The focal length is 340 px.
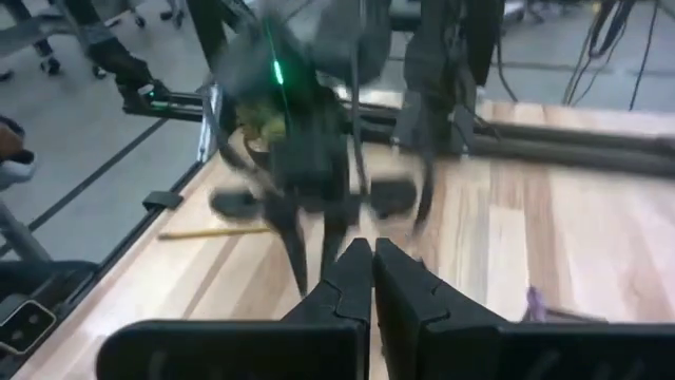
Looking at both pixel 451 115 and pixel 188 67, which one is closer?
pixel 451 115

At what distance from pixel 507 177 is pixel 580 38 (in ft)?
9.954

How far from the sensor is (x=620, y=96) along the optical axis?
2044 millimetres

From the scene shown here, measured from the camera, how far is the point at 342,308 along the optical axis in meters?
0.062

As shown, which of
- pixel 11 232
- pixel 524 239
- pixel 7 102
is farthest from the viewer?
pixel 7 102

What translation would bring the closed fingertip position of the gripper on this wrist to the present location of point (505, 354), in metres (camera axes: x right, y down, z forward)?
(0.007, -0.001, -0.073)

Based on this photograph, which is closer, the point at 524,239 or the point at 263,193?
the point at 263,193

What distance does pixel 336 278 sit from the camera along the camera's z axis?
0.077 meters

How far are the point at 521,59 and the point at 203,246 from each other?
279.8 cm

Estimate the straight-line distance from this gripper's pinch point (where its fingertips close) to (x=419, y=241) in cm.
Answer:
34.0

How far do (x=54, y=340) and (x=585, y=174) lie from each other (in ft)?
2.327

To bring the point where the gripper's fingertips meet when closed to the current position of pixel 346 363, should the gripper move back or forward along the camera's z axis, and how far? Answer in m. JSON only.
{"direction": "back", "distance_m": 0.073}

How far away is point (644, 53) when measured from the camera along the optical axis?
2.447 metres

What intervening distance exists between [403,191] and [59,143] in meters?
2.866

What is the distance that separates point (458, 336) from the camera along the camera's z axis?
4.7 centimetres

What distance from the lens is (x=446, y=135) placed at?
0.540 m

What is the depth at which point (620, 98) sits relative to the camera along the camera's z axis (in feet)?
6.644

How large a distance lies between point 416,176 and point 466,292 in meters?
0.197

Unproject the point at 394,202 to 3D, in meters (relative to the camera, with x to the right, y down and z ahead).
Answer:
(0.048, 0.008, 0.295)

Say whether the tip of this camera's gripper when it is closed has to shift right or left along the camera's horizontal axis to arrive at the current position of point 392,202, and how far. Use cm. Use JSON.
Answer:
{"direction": "right", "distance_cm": 3.6}

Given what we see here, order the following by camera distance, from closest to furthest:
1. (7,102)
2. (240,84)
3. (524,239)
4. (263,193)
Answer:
(240,84) < (263,193) < (524,239) < (7,102)

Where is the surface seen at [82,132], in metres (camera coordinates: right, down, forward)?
(-1.820, -0.427, 2.409)

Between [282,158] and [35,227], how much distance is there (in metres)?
2.114

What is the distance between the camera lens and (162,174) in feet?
6.471

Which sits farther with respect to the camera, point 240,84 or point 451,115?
point 451,115

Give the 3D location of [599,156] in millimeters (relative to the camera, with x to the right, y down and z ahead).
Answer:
(382, -53, 498)

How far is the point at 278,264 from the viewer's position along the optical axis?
425 millimetres
